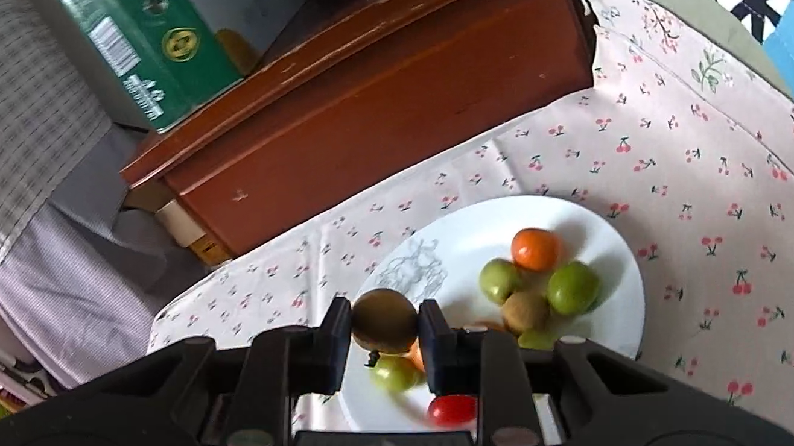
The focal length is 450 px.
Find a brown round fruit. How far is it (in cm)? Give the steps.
Location: (382, 316)
Opposite edges: (384, 288), (384, 352)
Apparent span = 352 - 288 = 64 px
True span ≈ 2.1 cm
Depth = focal length × true span / apparent span = 450 × 2.1 / 64 = 14.8 cm
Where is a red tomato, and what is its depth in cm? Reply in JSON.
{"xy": [453, 411], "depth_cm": 22.6}
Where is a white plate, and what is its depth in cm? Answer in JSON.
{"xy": [440, 264], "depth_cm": 33.4}
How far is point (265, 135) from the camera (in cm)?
40.9
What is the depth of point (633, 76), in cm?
32.5
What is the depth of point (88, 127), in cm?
61.0
